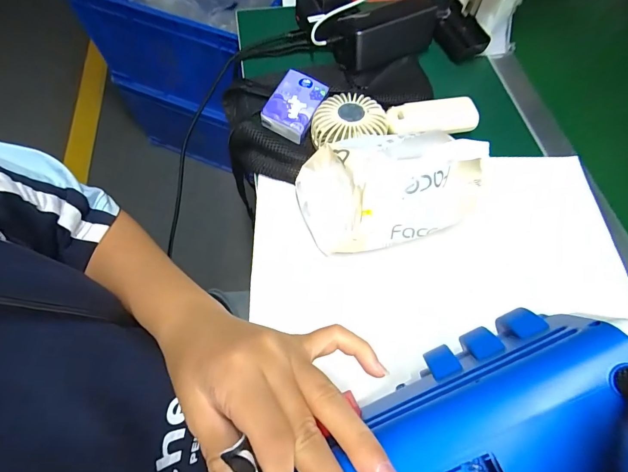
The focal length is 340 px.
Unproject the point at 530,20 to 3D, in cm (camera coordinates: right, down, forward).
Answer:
(51.7, -51.3, 80.1)

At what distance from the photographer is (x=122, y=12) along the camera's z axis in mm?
835

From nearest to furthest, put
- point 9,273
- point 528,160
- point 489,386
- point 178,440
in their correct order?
point 489,386
point 9,273
point 178,440
point 528,160

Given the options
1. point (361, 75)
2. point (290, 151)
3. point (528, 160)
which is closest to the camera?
point (290, 151)

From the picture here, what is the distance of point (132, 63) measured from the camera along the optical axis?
0.99m

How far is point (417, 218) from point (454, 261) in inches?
4.19

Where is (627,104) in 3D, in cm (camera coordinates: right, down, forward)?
(85.6, -35.7, 91.6)

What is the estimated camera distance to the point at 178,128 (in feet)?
3.93

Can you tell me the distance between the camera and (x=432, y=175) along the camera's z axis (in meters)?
0.27

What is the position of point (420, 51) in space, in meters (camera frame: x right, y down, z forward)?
(0.159, -0.275, 0.501)

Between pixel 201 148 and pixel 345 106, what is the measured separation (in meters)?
0.97

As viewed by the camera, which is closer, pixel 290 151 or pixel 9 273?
pixel 9 273

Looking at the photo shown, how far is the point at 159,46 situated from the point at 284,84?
2.260 feet

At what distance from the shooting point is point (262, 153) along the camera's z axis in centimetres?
38.5

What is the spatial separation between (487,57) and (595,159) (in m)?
0.79

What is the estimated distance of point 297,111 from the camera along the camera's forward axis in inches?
15.50

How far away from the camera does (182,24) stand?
798mm

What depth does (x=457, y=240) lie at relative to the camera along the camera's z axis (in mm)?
370

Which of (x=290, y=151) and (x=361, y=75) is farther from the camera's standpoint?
(x=361, y=75)

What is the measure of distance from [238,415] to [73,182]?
0.24 meters

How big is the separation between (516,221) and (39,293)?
437 mm

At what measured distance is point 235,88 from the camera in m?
0.43

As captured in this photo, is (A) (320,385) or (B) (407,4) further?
(B) (407,4)
